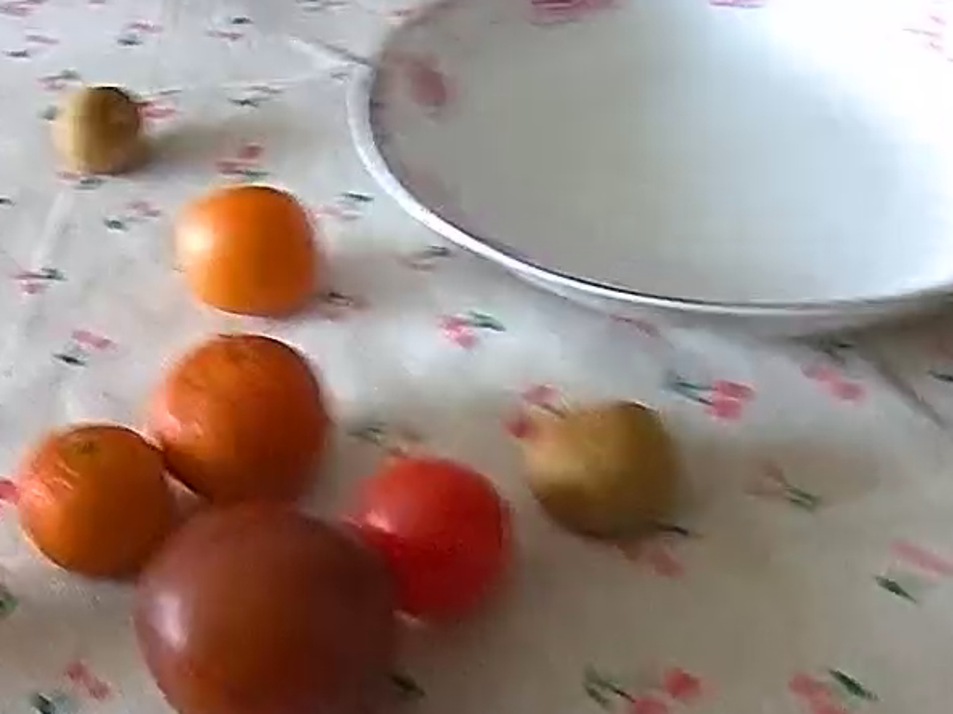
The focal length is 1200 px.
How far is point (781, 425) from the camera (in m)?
0.231
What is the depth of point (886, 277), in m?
0.248
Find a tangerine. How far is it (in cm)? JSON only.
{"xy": [95, 499], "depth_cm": 20.5}
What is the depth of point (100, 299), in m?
0.274
